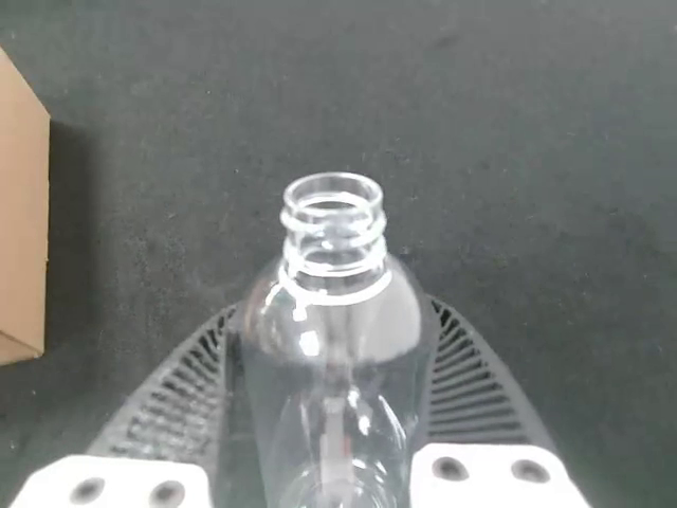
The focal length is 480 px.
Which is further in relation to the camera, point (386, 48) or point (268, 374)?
point (386, 48)

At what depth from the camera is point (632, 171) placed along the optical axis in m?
0.253

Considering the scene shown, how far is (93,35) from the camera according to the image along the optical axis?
326 mm

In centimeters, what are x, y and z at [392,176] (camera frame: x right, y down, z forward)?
(3.3, -4.0, 26.1)

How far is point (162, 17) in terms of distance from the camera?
330 millimetres

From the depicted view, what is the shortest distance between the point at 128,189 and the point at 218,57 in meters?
0.107

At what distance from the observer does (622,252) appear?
234 mm

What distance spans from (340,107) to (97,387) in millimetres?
195

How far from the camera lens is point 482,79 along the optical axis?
287 mm

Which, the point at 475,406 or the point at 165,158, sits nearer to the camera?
the point at 475,406

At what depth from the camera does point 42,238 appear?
0.248 m

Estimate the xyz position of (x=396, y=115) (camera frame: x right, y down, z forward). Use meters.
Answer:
(0.037, -0.078, 0.279)

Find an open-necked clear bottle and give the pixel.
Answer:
(333, 319)

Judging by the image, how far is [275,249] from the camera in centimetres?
24.5

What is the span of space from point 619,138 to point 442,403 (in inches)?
9.11

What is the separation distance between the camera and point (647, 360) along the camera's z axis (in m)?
0.211

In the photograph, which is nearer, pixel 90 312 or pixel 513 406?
pixel 513 406

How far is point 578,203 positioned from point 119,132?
0.259 metres
